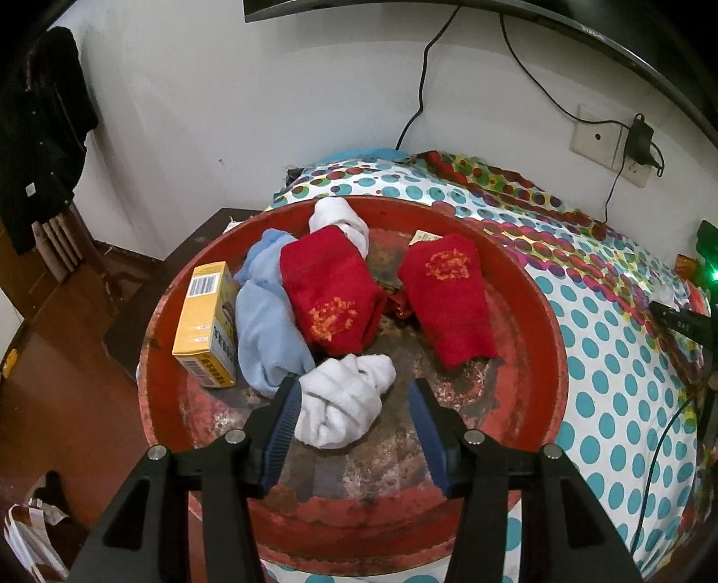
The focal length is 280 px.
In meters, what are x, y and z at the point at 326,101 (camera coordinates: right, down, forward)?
(-0.050, -0.371, 0.388)

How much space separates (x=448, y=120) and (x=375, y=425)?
1.442ft

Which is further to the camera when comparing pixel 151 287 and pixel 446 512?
pixel 151 287

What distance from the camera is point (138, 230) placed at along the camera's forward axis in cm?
102.9

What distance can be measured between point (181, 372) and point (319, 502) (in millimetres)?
148

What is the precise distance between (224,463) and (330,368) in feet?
0.31

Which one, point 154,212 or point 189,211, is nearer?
point 189,211

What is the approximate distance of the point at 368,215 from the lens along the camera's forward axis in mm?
298

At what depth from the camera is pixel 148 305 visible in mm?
452

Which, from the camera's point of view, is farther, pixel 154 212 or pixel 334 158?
pixel 154 212

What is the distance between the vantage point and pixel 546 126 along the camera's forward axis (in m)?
0.28

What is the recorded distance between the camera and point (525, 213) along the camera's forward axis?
1.126ft

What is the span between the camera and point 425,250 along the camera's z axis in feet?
0.67

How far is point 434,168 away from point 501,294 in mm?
275

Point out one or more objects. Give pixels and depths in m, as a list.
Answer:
- red tray (543,359): 0.169 m

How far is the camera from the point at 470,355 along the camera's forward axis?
174 millimetres

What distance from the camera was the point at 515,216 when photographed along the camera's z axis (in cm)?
33.5

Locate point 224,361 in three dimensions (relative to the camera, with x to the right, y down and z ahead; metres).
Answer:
(-0.090, 0.036, 0.173)
